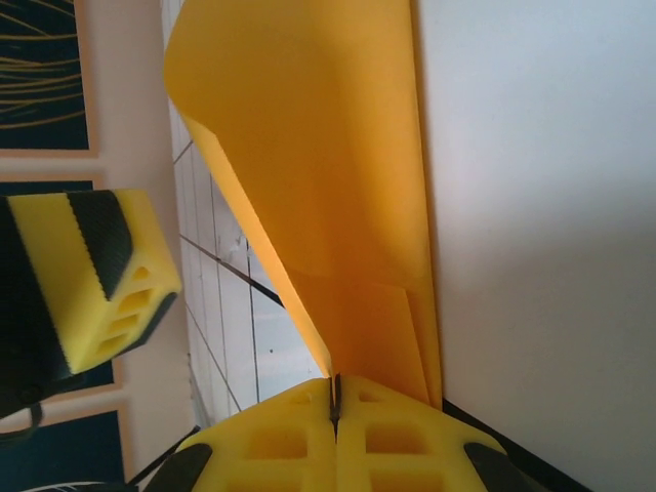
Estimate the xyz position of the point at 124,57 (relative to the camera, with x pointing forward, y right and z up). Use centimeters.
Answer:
(56.9, -28.8, 27.3)

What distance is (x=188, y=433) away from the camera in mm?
667

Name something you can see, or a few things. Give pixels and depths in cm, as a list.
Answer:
- paper plane (318, 154): 8.8 cm

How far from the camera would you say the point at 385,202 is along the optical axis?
0.084m

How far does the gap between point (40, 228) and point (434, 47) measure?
116 mm

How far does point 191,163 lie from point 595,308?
39.5 centimetres

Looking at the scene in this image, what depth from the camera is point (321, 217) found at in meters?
0.091

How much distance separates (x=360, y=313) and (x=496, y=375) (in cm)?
3.5

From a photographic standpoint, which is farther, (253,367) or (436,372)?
(253,367)

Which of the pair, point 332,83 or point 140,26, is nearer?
point 332,83

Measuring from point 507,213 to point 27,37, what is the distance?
27.14 inches

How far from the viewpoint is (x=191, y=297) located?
1.724ft

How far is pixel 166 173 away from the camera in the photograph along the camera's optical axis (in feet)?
1.970

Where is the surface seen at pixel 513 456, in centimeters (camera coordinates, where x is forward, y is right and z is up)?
(6.4, 3.0, -3.3)

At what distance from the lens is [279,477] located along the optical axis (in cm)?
5.8

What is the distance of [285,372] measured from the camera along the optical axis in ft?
0.567

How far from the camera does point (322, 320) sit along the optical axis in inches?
3.70

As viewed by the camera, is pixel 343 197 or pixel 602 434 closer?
pixel 602 434
